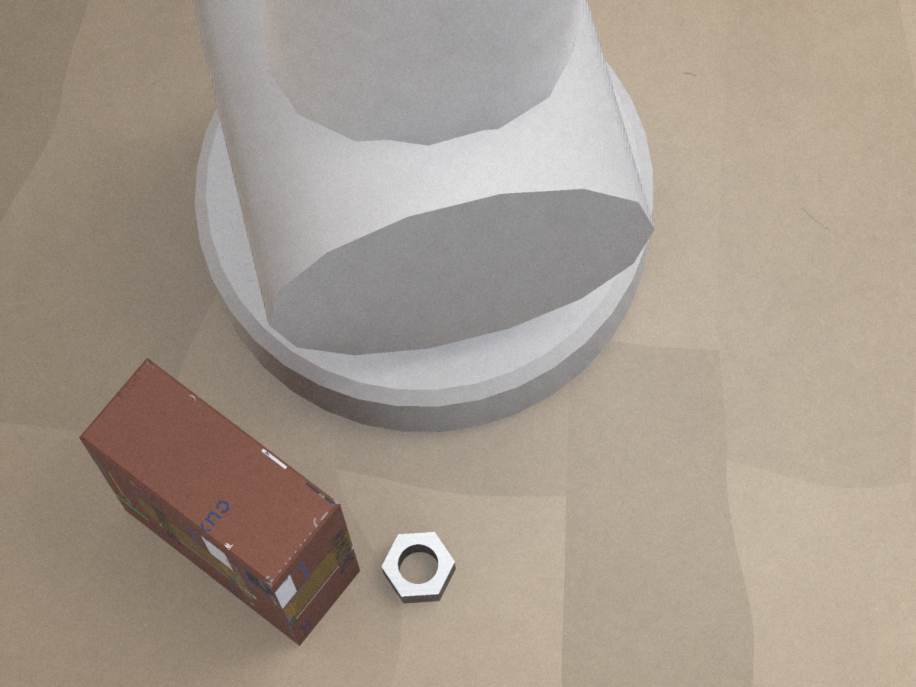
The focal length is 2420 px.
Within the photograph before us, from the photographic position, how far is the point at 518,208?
24.55 inches

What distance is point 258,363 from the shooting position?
0.766 m

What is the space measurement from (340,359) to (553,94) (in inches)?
5.30

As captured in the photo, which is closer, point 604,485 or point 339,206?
point 339,206

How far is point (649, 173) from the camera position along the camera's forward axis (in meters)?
0.747

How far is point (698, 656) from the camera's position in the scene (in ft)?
2.401

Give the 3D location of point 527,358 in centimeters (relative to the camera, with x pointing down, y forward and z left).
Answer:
(0.4, 72.7, -2.1)

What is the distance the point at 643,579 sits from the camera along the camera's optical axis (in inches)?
29.12

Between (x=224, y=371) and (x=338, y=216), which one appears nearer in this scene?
(x=338, y=216)

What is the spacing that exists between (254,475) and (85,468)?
0.107 meters

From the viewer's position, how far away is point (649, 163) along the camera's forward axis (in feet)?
2.457

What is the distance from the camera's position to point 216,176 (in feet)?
2.456

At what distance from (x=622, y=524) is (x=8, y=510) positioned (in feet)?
0.626

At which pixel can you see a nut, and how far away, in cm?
(415, 546), 73.7 cm

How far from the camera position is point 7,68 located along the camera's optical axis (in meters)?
0.801

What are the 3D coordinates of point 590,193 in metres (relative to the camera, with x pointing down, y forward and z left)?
(-0.039, 0.626, -0.034)

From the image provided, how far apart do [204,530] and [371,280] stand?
84mm

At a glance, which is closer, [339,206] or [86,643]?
[339,206]
